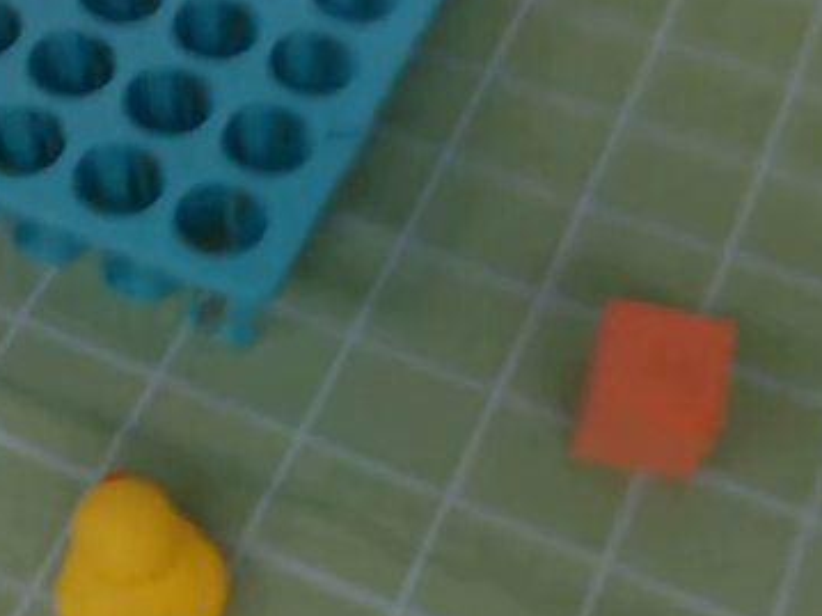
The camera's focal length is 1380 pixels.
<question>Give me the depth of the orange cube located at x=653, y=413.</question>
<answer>39.5 cm</answer>
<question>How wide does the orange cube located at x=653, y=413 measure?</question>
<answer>3.8 cm</answer>
